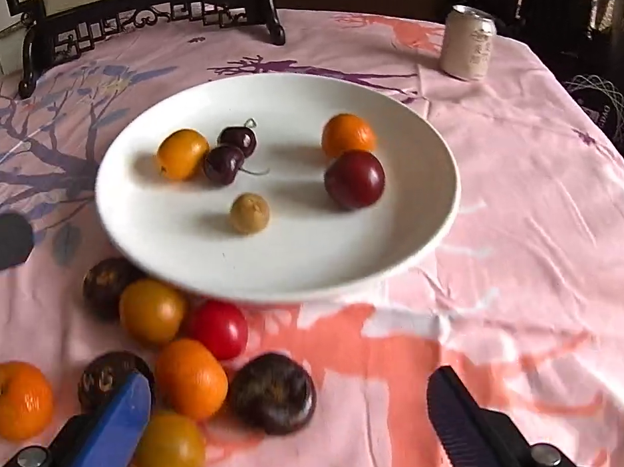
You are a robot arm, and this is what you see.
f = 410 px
**Numbering the items starting from the image's right edge, which gets number 1, the longan or the dark red plum?**
the dark red plum

**To list the dark red plum after the longan when naming things across the image from one edge to the other, which edge, left or right, do you begin at?**
left

**Which direction, left or right, would you tug the white plate at (x=177, y=243) to get it farther from the middle of the image?**
left

**To push the white plate at (x=177, y=243) off the farther of the photo's left and right edges, which side of it do I poke, left or right?**
left

